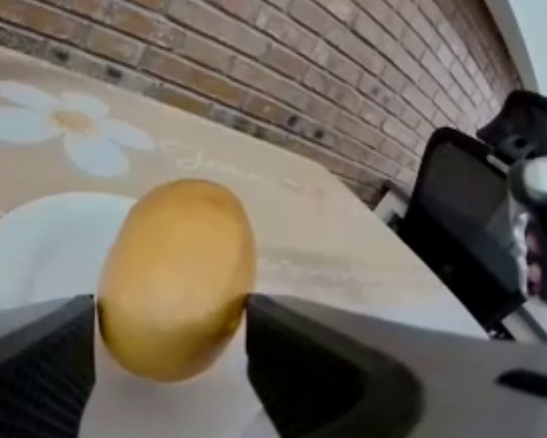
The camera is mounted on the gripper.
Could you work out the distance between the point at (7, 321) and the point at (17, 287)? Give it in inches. Roughly 2.6 inches
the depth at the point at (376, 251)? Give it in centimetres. Roughly 43.9 centimetres
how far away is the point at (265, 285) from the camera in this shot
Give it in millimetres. Roughly 221 millimetres
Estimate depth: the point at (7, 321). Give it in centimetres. Roughly 5.8 centimetres
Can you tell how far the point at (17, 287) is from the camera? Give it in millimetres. Roughly 105 millimetres
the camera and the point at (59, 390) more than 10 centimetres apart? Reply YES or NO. NO
